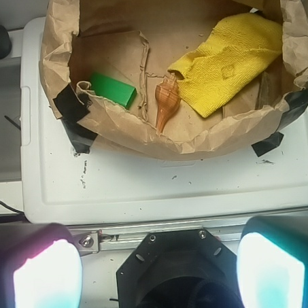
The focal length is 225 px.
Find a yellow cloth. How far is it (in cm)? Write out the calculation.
Pixel: (229, 63)
Edges: (208, 36), (249, 82)
Size in the image = sqrt((249 - 208)**2 + (82 - 36)**2) = 62 px
Real size ~ 8.1 cm
Depth = focal length * real size / size in the image = 225 * 8.1 / 62 = 29.4 cm
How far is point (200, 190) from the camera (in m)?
0.30
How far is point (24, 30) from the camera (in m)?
0.33
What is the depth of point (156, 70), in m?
0.31
